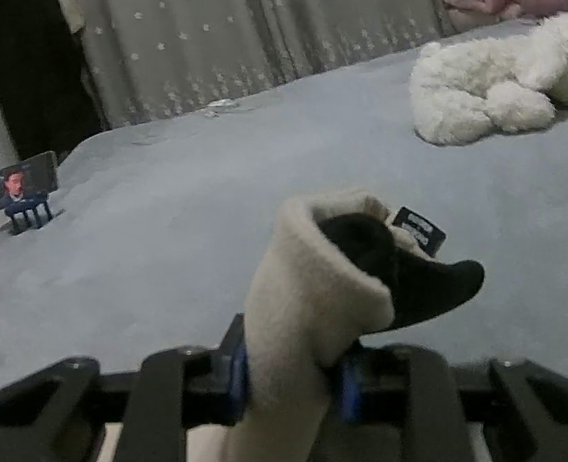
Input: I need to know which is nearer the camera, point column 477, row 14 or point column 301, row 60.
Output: point column 477, row 14
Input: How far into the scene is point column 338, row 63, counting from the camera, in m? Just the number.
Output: 2.36
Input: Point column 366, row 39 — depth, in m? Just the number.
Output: 2.35
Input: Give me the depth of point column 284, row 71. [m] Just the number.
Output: 2.36
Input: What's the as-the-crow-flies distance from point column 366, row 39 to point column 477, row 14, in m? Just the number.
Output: 0.56
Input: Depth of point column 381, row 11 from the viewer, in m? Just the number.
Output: 2.31
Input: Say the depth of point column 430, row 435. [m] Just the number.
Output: 0.07
